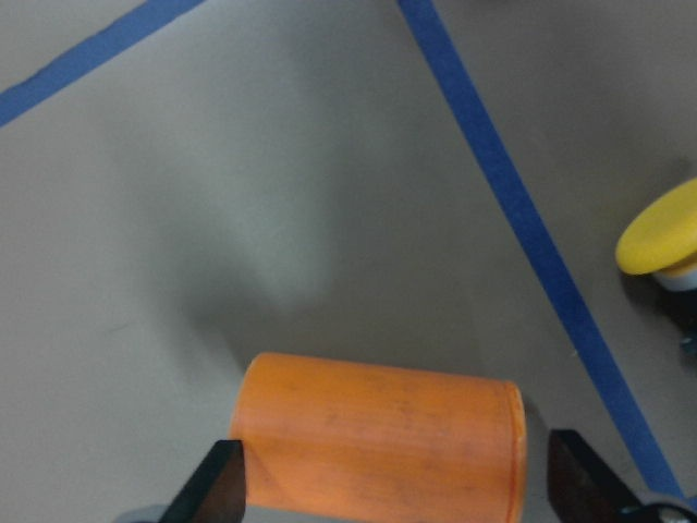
**Imagine showing someone this image flipped left-to-right; which object would they see farther left, the yellow button at (659,239) or the plain orange cylinder at (356,441)?**
the yellow button

**Taking x as the pixel column, increasing rightward, which object would argmin over x return: the plain orange cylinder at (356,441) or the yellow button at (659,239)?**
the plain orange cylinder

